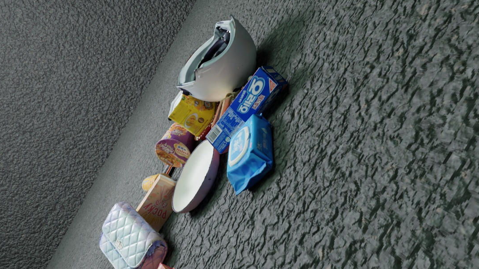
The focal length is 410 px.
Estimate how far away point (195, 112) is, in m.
1.091
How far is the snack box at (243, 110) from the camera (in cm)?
86.2
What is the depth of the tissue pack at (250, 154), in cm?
77.2
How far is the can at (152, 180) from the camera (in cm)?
126.8
